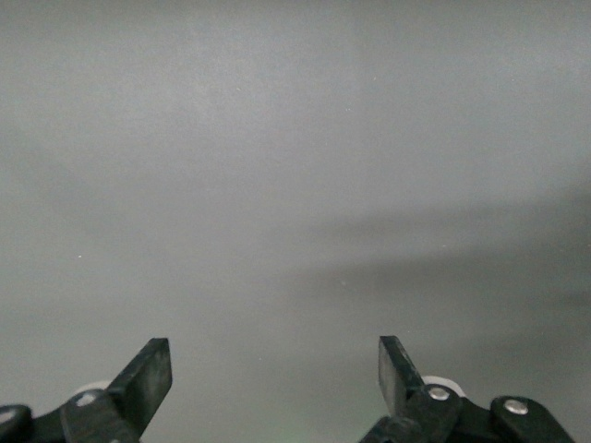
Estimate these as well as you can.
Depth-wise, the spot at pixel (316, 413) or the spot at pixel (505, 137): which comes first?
the spot at pixel (505, 137)
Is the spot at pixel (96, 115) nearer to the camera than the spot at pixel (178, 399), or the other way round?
the spot at pixel (96, 115)
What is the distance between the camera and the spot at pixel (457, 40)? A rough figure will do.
around 458mm
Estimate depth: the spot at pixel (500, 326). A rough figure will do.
around 551mm
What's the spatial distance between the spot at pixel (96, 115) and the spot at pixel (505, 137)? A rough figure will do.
around 561mm
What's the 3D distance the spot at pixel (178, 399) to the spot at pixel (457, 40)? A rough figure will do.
around 678mm
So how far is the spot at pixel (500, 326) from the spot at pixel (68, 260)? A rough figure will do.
around 668mm
